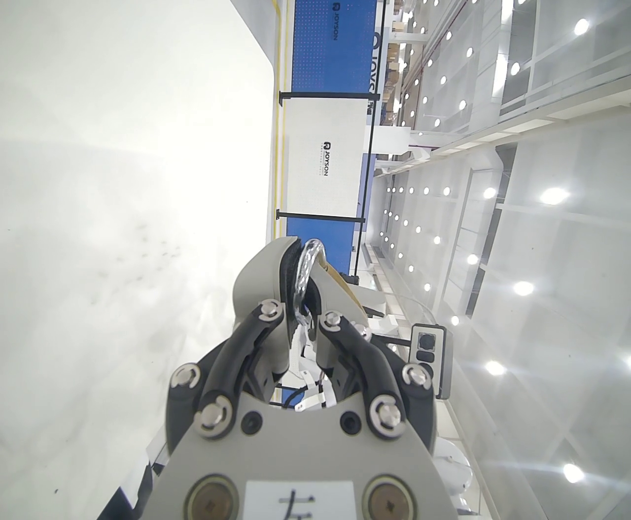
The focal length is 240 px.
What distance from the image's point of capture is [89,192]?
7.09 inches

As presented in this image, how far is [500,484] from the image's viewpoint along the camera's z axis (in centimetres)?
544.0

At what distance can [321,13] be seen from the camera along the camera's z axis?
7.905ft

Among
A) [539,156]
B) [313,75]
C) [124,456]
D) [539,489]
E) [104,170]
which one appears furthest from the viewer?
[539,156]

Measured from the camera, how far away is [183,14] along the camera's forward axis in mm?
241

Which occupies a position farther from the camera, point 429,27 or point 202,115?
point 429,27

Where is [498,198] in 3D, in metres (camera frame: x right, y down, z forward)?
(6.075, -2.000, 7.214)

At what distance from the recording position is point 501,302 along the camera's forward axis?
6484 millimetres

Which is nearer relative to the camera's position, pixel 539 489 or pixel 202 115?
pixel 202 115

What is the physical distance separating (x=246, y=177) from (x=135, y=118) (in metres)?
0.29

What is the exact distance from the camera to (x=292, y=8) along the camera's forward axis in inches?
95.51

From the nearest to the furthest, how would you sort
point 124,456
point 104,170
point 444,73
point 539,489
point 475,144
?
1. point 104,170
2. point 124,456
3. point 539,489
4. point 475,144
5. point 444,73

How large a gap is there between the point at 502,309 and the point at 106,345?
853.7cm

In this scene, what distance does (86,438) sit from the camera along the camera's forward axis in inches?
7.96

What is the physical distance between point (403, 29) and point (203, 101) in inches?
555.97

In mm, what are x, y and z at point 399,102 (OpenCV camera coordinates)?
(4196, -7212, 10401)

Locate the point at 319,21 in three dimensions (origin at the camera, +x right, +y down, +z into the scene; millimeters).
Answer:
(134, -2631, 2439)

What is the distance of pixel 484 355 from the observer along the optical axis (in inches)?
260.36

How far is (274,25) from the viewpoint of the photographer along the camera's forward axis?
2.34 meters

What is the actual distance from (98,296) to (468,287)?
9.41m

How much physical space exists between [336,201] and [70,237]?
3.05m

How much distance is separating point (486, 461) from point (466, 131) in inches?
399.62

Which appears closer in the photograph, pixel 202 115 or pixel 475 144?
pixel 202 115
